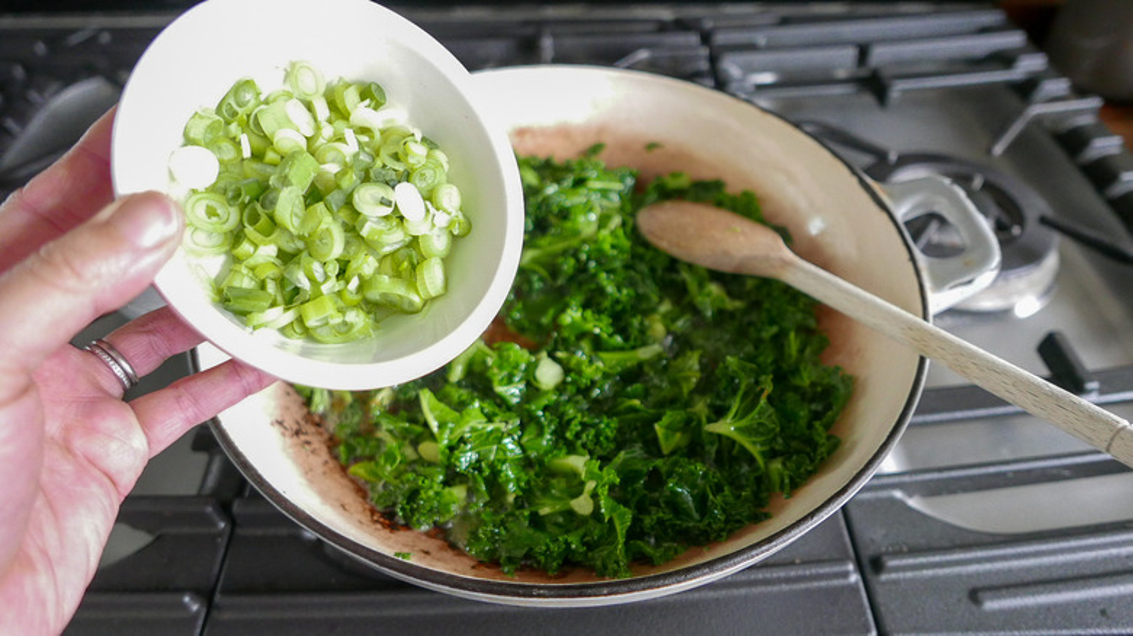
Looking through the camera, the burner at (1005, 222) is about 18.1 in away.
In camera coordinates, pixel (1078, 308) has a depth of 17.6 in.
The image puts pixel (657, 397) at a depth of 15.4 in.
